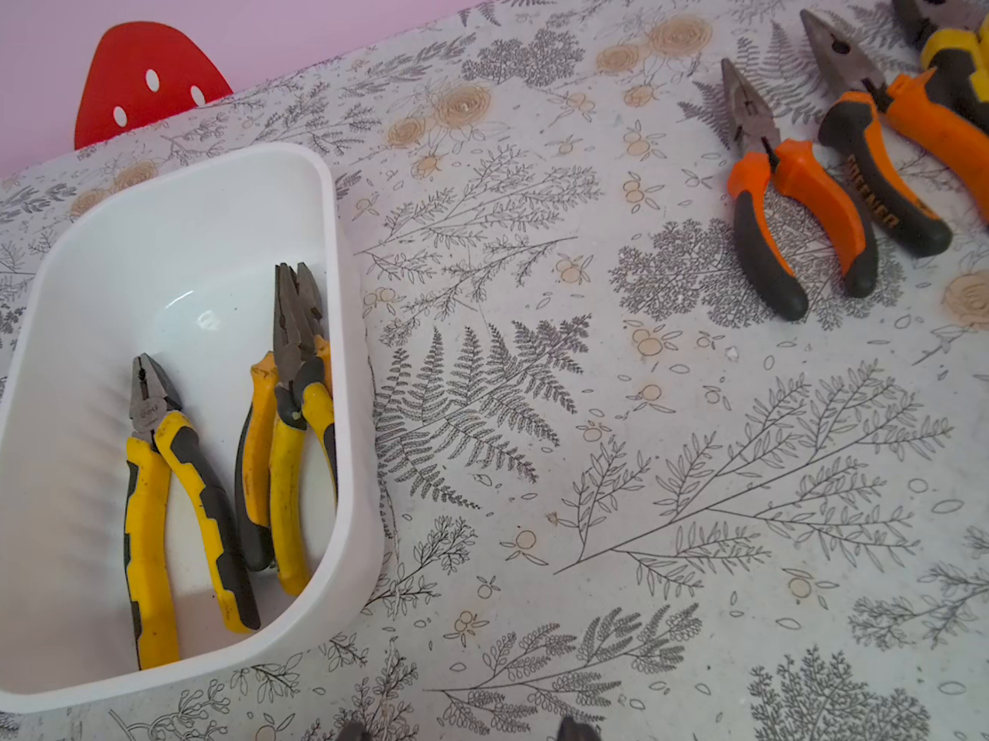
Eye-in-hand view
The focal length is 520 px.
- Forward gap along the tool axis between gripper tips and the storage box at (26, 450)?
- Roughly 0.144 meters ahead of the tips.
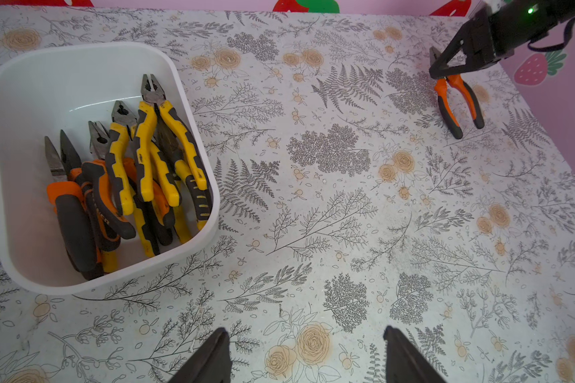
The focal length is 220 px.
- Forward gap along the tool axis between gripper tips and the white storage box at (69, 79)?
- Roughly 0.219 meters ahead of the tips.
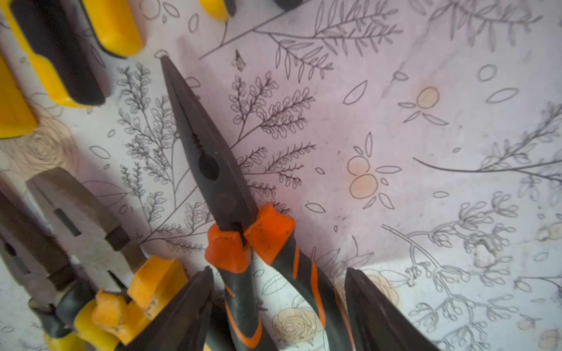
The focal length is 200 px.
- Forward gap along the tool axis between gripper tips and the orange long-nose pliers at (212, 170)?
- Roughly 0.011 meters ahead of the tips.
